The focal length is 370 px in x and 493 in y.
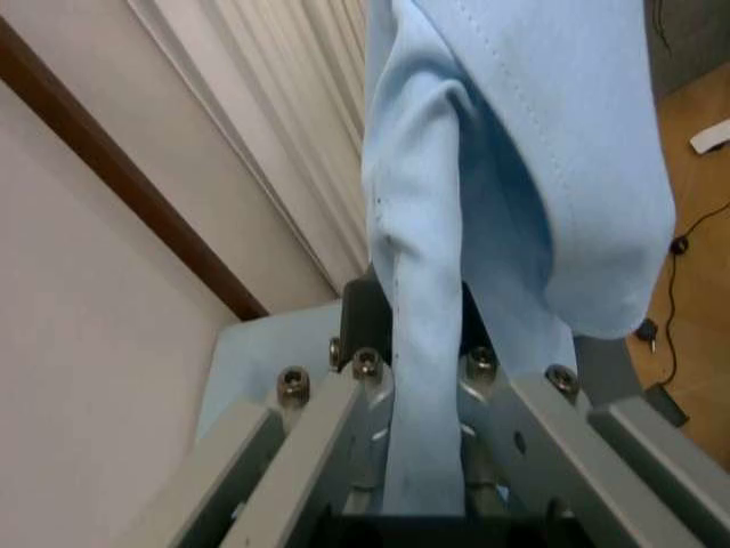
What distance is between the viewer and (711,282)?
1017 mm

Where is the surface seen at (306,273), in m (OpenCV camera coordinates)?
(-0.185, -0.009, 1.235)

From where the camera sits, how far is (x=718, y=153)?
1.125 m

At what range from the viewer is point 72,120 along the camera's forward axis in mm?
582

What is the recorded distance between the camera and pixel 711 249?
1048 mm

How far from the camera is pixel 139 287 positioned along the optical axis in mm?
642

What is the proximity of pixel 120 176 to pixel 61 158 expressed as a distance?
0.084 m

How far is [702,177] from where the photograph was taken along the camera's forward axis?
113.1 centimetres

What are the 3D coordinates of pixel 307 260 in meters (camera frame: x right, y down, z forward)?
(-0.187, -0.042, 1.276)

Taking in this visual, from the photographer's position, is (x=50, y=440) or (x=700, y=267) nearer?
(x=50, y=440)

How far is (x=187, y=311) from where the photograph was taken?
2.355ft

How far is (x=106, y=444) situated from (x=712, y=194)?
1.570m

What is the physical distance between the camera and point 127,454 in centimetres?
52.8

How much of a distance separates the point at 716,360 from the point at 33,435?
1.410 meters

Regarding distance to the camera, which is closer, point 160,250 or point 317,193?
point 160,250

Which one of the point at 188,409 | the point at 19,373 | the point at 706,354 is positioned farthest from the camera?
the point at 706,354

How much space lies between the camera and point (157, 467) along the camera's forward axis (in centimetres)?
56.3

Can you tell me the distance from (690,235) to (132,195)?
1.455 metres

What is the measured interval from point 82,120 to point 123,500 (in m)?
0.449

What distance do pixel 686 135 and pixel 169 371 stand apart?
1577mm

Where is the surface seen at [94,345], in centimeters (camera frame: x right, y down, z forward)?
(-39.6, 7.6, 54.2)

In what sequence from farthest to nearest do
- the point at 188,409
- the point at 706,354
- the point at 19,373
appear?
the point at 706,354 → the point at 188,409 → the point at 19,373

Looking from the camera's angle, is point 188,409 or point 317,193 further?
point 317,193
